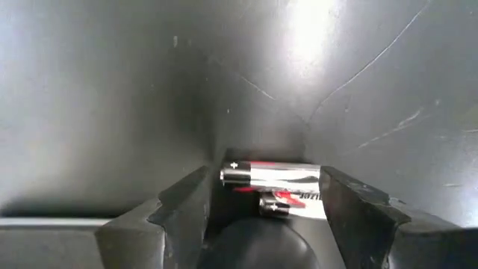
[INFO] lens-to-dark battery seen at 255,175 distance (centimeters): 12.6
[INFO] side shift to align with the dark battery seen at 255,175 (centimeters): left 0.4
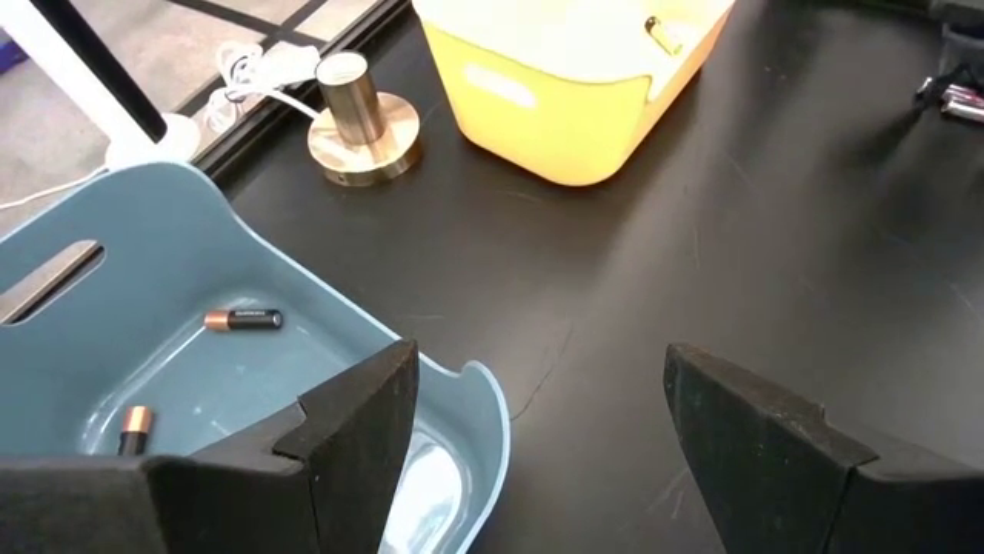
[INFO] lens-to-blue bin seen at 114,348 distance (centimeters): 33.3
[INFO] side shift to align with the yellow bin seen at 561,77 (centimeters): right 3.3
